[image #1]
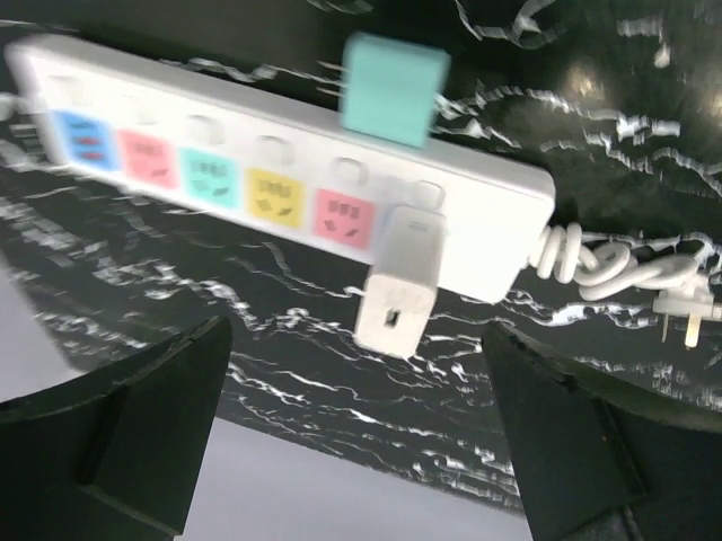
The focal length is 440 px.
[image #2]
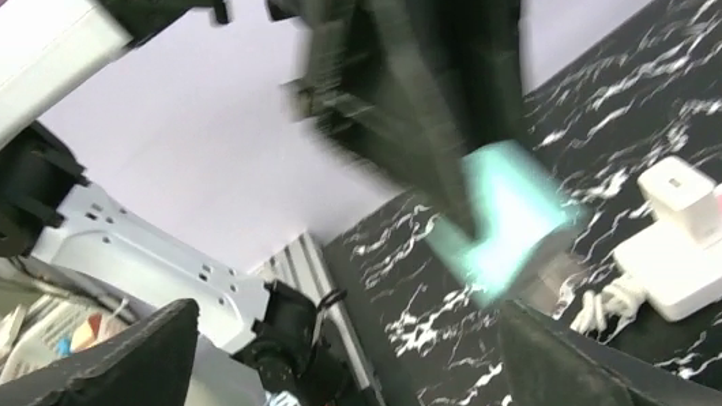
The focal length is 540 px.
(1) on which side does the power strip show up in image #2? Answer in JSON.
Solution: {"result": "right"}
